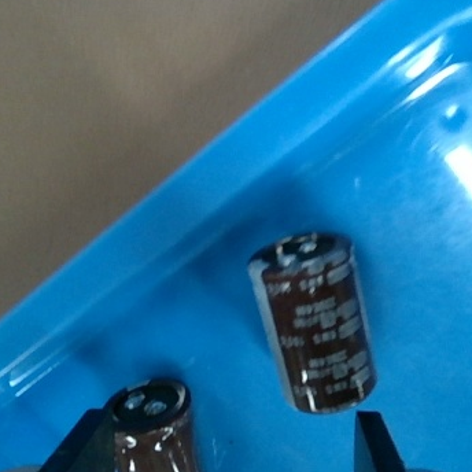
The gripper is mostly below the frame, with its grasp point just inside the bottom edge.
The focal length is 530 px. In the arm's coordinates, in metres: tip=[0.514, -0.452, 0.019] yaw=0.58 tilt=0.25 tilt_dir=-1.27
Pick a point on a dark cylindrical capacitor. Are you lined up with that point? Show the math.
Dark cylindrical capacitor: at (303, 276)
Going straight down, the gripper lands at: (242, 401)
Gap right in the picture ≈ 0.021 m
Gap up in the picture ≈ 0.060 m
Picture right, in the arm's axes = (cos(yaw), sin(yaw)) = (cos(0.58), sin(0.58)) = (0.836, 0.548)
Picture up, in the arm's axes = (-sin(yaw), cos(yaw)) = (-0.548, 0.836)
Move = gap right × picture right + gap up × picture up = 0.021 × (0.836, 0.548) + 0.060 × (-0.548, 0.836) = (-0.015, 0.062) m
New position = tip + move = (0.514, -0.452) + (-0.015, 0.062) = (0.499, -0.390) m
Length of the move = √((-0.015)² + 0.062²) = 0.064 m
Lined up (within 0.02 m)? 0.064 ≥ 0.02, so no
